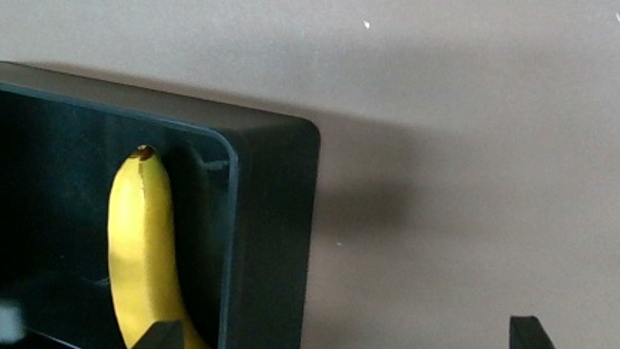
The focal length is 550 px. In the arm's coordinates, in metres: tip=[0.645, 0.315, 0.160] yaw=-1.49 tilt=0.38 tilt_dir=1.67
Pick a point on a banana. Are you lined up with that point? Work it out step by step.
Banana: pixel (141, 218)
Going straight down, the gripper lands at: (469, 200)
Offset right in the picture ~ -0.204 m
Offset up in the picture ~ -0.020 m
Picture right, in the arm's axes = (cos(yaw), sin(yaw)) = (cos(-1.49), sin(-1.49)) = (0.081, -0.997)
Picture up, in the arm's axes = (-sin(yaw), cos(yaw)) = (0.997, 0.081)
Move = offset right * picture right + offset up * picture up = -0.204 * (0.081, -0.997) + (-0.020) * (0.997, 0.081) = (-0.036, 0.202) m
Goal = tip + move = (0.645, 0.315) + (-0.036, 0.202) = (0.609, 0.517) m
Length of the move = sqrt((-0.036)**2 + 0.202**2) = 0.205 m
Lined up (within 0.02 m)? 0.205 >= 0.02, so no
